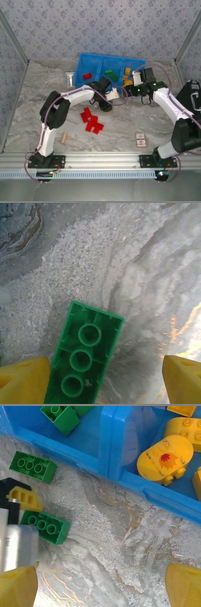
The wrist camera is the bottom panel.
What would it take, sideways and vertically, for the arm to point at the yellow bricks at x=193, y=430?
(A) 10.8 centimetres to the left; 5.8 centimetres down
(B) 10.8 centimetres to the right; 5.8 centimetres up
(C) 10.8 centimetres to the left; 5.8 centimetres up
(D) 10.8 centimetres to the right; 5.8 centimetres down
B
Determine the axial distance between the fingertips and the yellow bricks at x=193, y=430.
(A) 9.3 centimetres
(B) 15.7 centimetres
B
